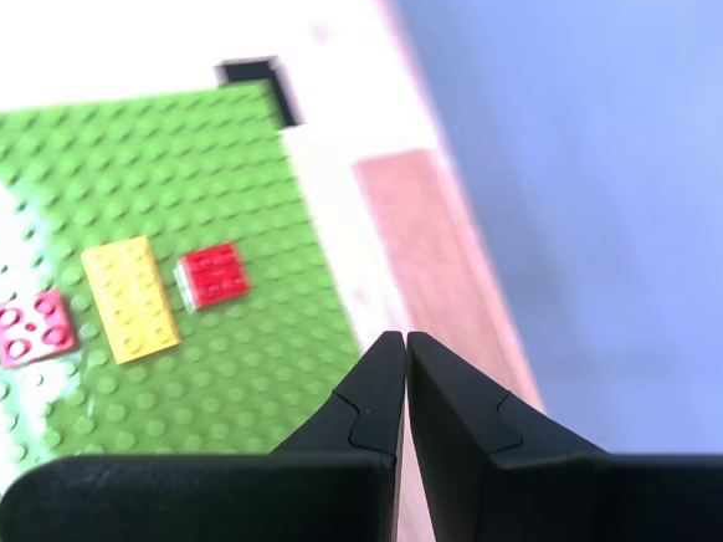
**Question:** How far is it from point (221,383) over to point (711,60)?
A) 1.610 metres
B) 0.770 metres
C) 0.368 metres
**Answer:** B)

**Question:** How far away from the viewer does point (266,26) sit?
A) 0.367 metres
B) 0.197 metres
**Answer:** A)

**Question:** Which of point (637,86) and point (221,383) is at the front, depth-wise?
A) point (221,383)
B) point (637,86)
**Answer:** A)

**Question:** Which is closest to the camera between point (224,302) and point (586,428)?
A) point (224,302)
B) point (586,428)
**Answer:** A)

